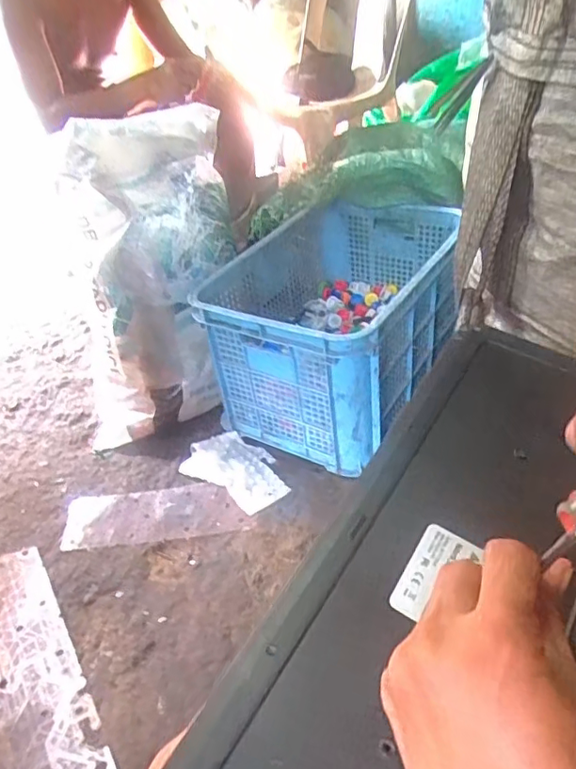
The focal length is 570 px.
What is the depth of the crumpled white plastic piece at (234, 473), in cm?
106.8
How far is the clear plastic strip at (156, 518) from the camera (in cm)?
100.9
